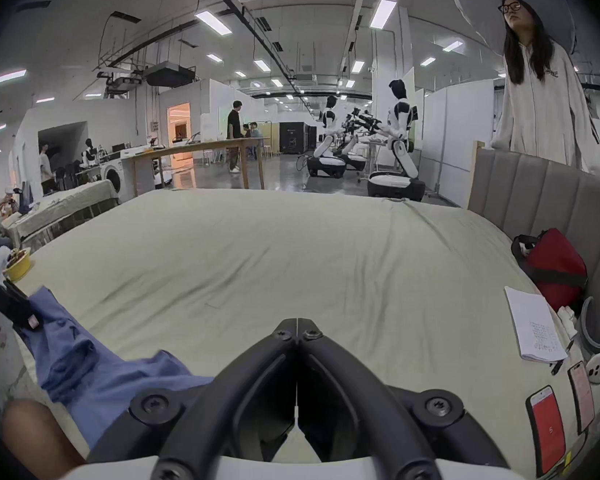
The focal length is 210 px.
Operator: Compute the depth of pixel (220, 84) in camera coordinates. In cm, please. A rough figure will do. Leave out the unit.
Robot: 562
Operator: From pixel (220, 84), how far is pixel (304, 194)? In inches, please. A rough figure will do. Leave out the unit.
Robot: 300
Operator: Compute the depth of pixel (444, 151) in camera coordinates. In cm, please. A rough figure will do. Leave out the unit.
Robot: 246
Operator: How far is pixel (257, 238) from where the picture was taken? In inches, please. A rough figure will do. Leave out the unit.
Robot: 22
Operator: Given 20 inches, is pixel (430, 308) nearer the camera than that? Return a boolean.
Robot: true
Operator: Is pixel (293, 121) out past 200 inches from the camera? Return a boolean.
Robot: true
